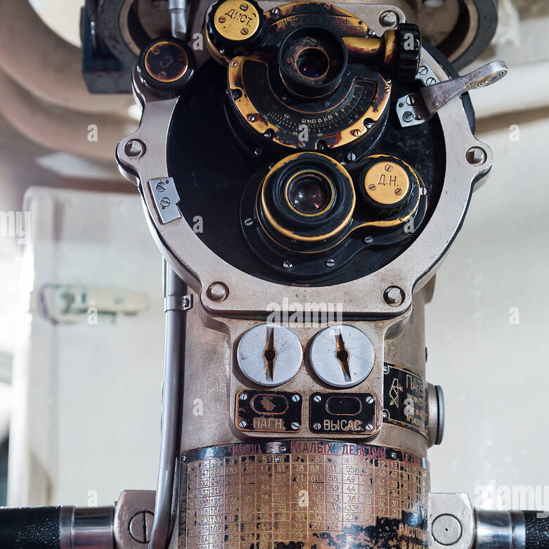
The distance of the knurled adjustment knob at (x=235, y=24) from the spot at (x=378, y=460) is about 0.37 m.
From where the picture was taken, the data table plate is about 1.13 m away.
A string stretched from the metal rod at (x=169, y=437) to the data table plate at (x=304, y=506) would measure 0.14 m.
